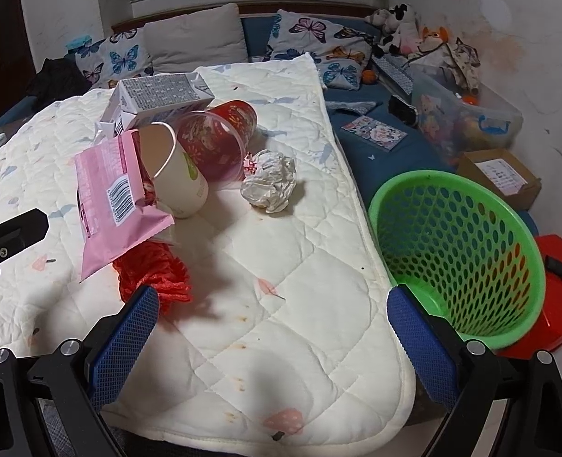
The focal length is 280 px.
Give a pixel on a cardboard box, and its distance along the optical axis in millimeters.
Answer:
(502, 177), 718 millimeters

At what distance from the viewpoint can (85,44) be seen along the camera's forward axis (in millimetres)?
1341

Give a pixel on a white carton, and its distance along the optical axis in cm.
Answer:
[158,96], 22.2 cm

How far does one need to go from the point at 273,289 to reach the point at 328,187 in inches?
5.26

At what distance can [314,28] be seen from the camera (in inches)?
51.29

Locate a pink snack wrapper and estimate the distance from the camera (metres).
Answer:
[112, 195], 0.171 metres

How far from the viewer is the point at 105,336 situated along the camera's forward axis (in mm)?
71

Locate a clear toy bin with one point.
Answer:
[465,121]

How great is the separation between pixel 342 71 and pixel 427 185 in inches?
47.75

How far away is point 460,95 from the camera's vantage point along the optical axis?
3.012ft

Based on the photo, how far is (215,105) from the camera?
1.532ft

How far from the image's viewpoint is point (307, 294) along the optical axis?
0.720ft

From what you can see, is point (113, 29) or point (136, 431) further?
point (113, 29)

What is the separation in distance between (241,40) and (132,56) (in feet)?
2.25

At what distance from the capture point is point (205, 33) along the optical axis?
50.52 inches

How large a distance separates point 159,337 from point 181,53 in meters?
1.65

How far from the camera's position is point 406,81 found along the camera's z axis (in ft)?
3.66

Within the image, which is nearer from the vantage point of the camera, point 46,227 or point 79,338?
point 46,227

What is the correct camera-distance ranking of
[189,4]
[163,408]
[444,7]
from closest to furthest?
[163,408] < [444,7] < [189,4]

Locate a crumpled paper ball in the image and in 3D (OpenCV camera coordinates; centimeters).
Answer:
[271,181], at (-0.8, -4.3, 25.9)

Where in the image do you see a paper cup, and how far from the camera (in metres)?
(174, 172), 0.212 metres

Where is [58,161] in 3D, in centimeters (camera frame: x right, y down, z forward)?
(-37.9, -10.7, 36.5)

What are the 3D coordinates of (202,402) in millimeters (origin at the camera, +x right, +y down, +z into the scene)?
(-51, 119, 161)
